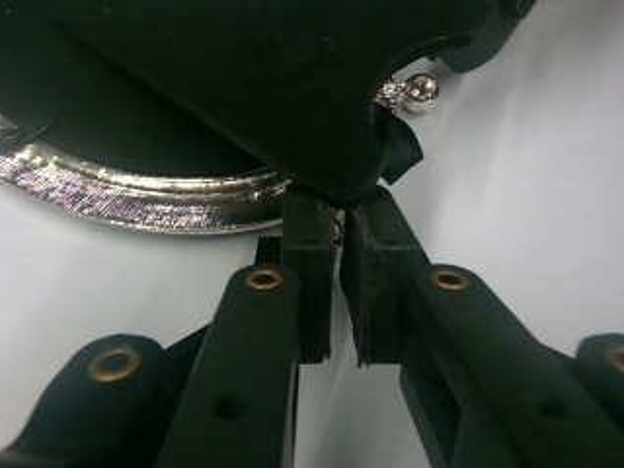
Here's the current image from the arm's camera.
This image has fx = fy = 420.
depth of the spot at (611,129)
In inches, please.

roughly 5.5 inches

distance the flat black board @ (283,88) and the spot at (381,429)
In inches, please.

roughly 3.3 inches

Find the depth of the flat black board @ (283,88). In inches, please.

roughly 3.9 inches

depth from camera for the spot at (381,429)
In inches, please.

roughly 3.9 inches

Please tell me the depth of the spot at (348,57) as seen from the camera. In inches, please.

roughly 4.0 inches

